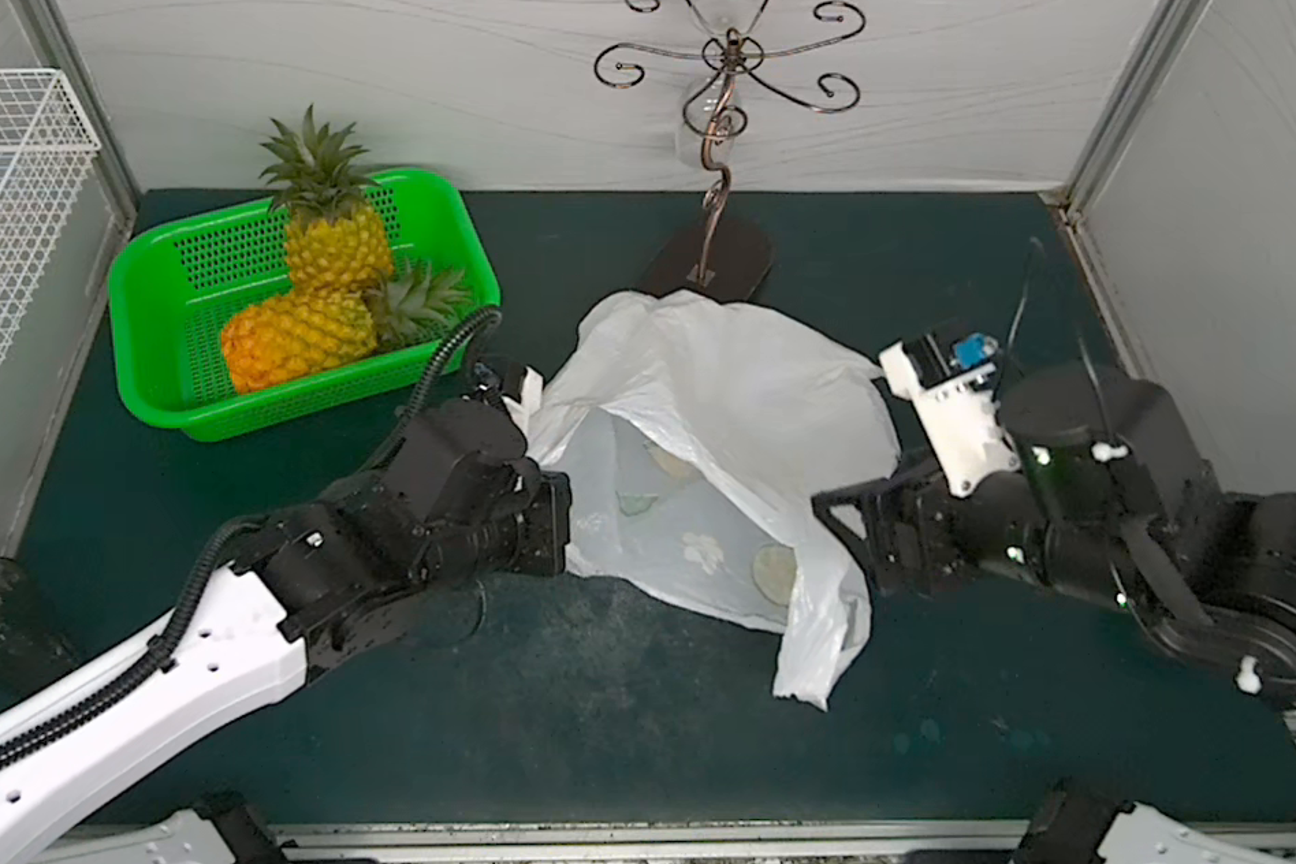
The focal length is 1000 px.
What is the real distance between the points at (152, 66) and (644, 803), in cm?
89.7
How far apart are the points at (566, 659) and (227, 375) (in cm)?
41.8
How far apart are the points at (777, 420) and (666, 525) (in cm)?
14.1
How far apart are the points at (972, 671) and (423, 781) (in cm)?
47.8
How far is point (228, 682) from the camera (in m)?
0.484
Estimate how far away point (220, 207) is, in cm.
109.4
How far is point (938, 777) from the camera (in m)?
0.820
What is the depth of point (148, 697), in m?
0.469
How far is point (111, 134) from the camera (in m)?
1.167
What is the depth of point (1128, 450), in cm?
43.2
